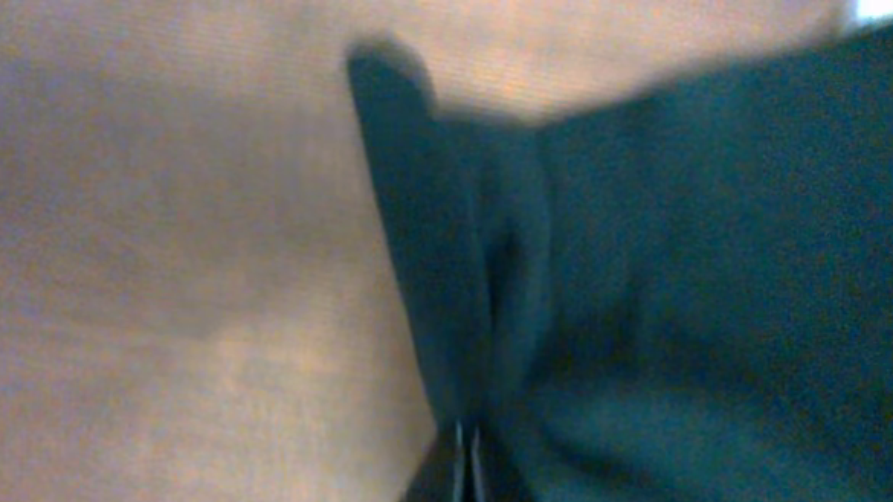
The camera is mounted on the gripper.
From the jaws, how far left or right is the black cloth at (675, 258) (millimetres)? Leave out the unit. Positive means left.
-77
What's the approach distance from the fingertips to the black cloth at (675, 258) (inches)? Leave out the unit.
3.8
